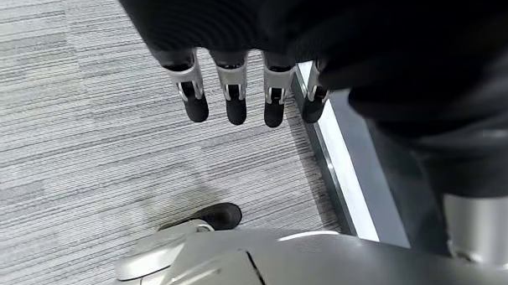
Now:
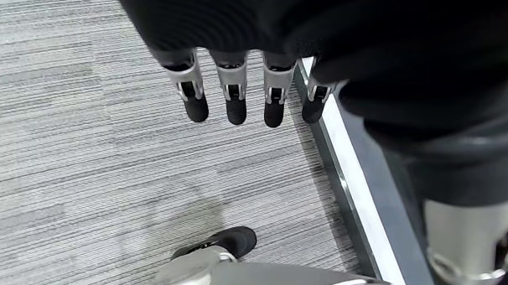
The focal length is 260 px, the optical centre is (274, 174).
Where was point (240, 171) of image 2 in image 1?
[224, 147]
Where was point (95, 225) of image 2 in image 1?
[76, 202]
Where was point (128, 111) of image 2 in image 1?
[106, 84]
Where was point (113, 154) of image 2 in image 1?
[92, 129]
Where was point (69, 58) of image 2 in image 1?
[42, 28]
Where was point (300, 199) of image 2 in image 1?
[285, 176]
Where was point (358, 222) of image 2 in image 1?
[341, 199]
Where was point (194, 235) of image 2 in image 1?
[179, 212]
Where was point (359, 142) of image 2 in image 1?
[344, 117]
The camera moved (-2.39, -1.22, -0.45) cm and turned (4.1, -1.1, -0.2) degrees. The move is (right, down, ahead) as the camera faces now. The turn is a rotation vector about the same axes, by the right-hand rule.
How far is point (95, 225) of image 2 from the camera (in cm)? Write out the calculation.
Match in image 1: (76, 202)
Lens distortion: small
With the camera's turn undone = (76, 202) rotated by (-4.1, 1.1, 0.2) degrees = (82, 220)
Parallax in x = 82 - 95 = -13 px
Pixels from centre = 82 - 274 = -192 px
Depth = (focal length * move right - pixels from centre * move ahead) / parallax = (260 * (-2.39) - (-192) * (-0.45)) / (-13) = (-621.4 - 86.4) / (-13) = -707.8 / (-13) = 54.4 cm
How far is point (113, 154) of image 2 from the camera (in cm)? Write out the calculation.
Match in image 1: (92, 129)
Lens distortion: small
With the camera's turn undone = (92, 129) rotated by (-4.1, 1.1, 0.2) degrees = (101, 148)
Parallax in x = 101 - 113 = -12 px
Pixels from centre = 101 - 274 = -173 px
Depth = (focal length * move right - pixels from centre * move ahead) / parallax = (260 * (-2.39) - (-173) * (-0.45)) / (-12) = (-621.4 - 77.85) / (-12) = -699.25 / (-12) = 58.3 cm
